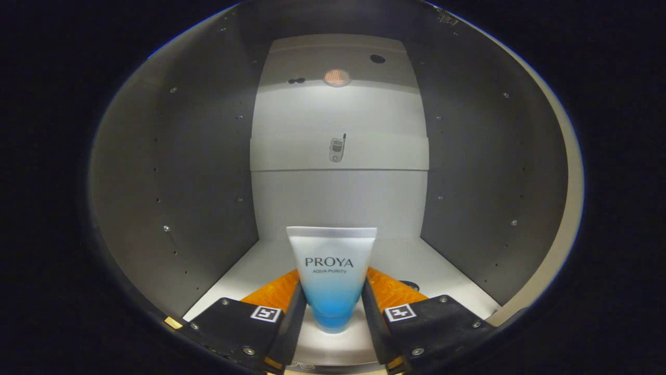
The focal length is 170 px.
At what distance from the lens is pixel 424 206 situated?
0.986 ft

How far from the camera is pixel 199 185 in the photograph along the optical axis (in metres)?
0.151

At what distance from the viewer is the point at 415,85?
0.261m

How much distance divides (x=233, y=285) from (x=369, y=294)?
0.183 metres

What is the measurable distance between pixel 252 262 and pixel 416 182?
324 millimetres

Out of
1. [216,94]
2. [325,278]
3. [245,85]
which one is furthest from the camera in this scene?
[245,85]

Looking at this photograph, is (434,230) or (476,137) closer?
(476,137)

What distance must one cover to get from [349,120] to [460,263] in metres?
0.318

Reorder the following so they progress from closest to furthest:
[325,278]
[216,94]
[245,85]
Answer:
[325,278], [216,94], [245,85]

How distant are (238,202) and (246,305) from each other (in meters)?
0.220

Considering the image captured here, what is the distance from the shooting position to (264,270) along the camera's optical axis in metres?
0.213

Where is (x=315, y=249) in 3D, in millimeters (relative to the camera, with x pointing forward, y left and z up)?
(92, 12, -36)

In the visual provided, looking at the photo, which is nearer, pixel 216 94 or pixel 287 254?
pixel 216 94

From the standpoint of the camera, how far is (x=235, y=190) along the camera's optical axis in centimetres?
23.7

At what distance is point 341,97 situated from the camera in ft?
0.874

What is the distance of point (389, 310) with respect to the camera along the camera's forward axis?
2.52 inches

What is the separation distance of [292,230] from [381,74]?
36.8 cm

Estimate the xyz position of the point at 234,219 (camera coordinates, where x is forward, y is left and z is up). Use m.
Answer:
(0.230, 0.161, -0.044)

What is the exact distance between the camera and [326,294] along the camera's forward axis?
0.095 metres

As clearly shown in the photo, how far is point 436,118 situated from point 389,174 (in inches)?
5.82

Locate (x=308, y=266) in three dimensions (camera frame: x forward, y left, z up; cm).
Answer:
(9.3, 1.8, -5.0)

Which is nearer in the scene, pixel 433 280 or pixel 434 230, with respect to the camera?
pixel 433 280

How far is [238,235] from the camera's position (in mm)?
236
